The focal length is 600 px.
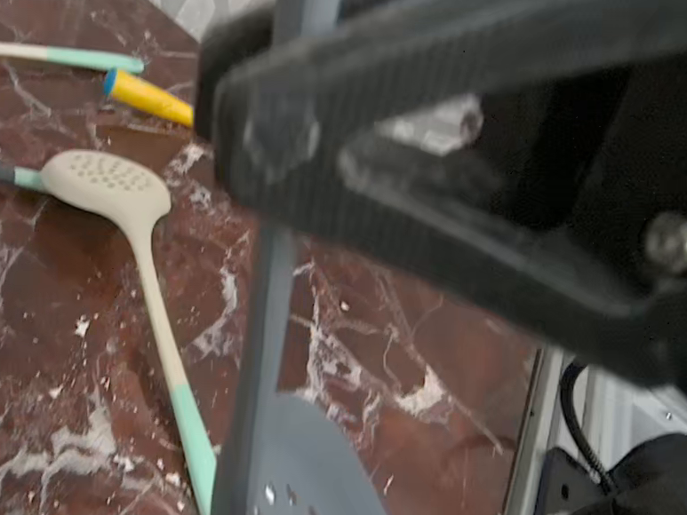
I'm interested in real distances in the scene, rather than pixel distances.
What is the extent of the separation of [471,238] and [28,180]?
1.347 ft

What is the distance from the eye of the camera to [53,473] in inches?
12.08

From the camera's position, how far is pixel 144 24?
2.182 feet

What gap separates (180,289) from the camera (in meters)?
0.448

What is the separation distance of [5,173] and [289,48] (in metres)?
0.409

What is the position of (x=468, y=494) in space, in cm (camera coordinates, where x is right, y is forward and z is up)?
(8.7, 49.1, -16.8)

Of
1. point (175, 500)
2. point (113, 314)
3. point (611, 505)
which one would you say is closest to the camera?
point (175, 500)

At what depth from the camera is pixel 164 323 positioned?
0.388m

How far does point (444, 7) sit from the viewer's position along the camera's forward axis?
74 mm

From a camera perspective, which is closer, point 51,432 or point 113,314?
point 51,432

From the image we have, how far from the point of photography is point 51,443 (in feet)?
1.039

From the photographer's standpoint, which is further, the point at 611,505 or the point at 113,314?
the point at 611,505

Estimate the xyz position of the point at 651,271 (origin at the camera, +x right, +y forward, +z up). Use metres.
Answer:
(0.042, 0.098, -0.002)

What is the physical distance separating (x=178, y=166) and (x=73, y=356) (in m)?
0.229

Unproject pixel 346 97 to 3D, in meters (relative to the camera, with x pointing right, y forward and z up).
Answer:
(0.000, 0.073, 0.018)

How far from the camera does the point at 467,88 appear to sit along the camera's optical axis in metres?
0.076

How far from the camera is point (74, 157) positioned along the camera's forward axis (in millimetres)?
435

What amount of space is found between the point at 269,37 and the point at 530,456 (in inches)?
21.11

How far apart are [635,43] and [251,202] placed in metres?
0.046

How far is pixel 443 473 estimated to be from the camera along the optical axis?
0.488 m

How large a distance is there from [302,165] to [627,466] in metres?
0.431

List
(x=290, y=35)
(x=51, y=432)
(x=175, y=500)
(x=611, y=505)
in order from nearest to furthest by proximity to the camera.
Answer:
1. (x=290, y=35)
2. (x=51, y=432)
3. (x=175, y=500)
4. (x=611, y=505)

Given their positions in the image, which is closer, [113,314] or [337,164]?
[337,164]
